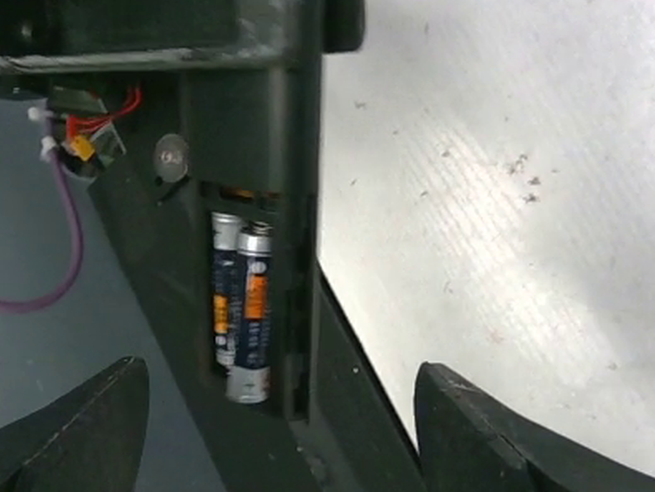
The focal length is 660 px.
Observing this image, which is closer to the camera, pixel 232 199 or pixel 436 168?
pixel 232 199

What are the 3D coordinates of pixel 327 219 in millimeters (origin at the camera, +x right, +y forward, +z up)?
(0, 359, 14)

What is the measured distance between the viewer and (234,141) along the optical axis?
0.15 m

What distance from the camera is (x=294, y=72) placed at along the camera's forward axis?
0.14 metres

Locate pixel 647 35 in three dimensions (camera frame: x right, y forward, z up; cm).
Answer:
(12.8, 27.5, 8.4)

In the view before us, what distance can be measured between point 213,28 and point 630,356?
0.23m

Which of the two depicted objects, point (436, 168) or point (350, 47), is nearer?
point (350, 47)

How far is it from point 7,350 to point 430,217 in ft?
1.27

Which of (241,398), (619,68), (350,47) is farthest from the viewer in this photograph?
(619,68)

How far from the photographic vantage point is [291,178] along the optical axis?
5.69 inches

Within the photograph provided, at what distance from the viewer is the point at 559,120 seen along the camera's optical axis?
0.29 metres

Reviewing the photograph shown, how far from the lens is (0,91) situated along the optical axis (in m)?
0.34

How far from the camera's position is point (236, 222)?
15.7cm

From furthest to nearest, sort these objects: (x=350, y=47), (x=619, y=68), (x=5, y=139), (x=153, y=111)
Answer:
(x=5, y=139) > (x=153, y=111) > (x=619, y=68) > (x=350, y=47)

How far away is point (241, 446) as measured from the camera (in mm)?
397

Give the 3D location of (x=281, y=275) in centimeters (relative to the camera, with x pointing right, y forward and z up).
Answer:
(-1.1, 15.3, -0.7)

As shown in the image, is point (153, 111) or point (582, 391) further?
point (153, 111)

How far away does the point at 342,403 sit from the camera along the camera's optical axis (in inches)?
14.12

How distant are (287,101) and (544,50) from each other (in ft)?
0.64

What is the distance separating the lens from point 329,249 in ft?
1.18

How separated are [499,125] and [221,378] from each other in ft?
0.64

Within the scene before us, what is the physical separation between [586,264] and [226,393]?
18.8cm
